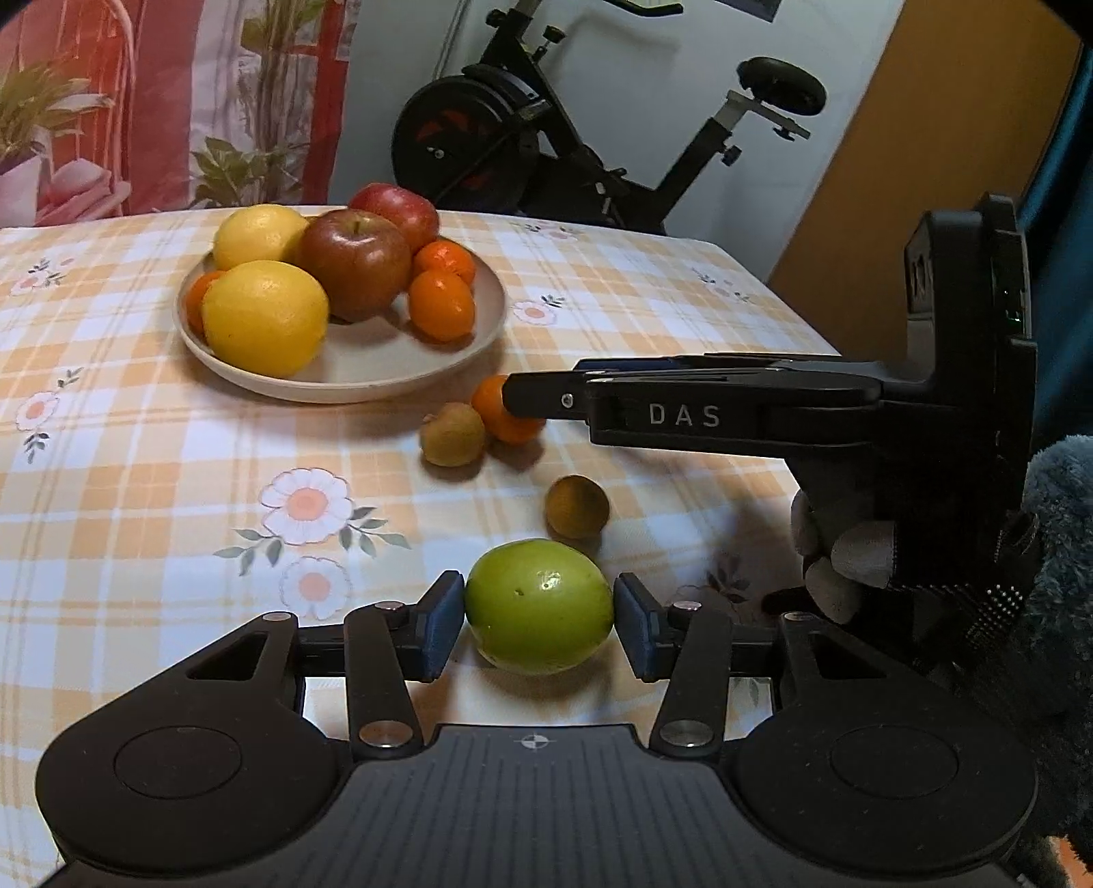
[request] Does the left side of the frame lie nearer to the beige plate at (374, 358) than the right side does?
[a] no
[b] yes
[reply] [b] yes
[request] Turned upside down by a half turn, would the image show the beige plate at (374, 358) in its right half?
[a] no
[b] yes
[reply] [b] yes
